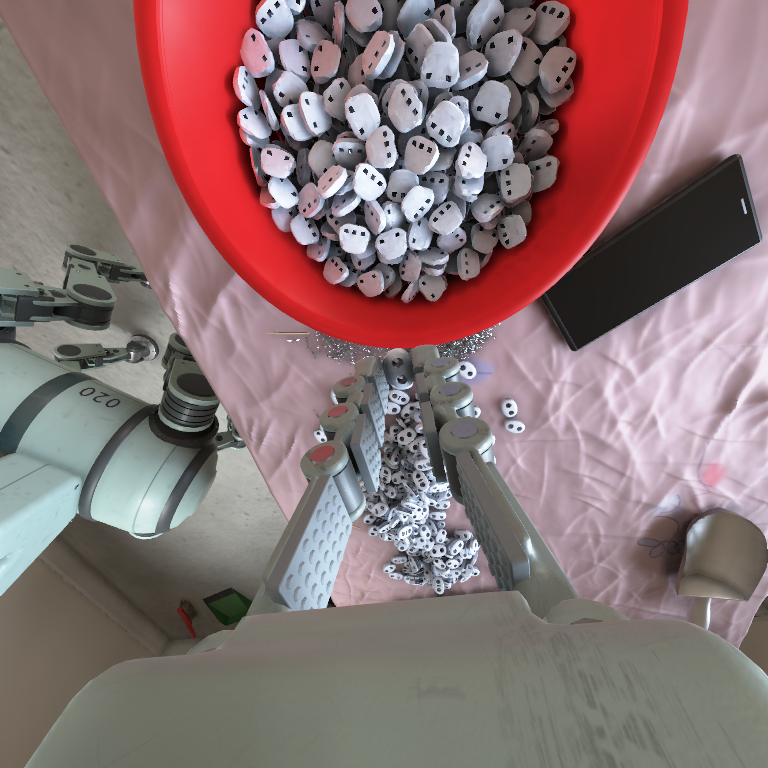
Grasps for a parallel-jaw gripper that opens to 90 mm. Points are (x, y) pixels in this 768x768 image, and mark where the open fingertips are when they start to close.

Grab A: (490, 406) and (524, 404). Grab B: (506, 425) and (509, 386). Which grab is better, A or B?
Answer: A

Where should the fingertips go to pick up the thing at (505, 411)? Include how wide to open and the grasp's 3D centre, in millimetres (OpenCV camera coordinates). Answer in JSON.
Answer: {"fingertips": [[489, 406], [526, 404]], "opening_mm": 37, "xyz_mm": [126, 22, 321]}

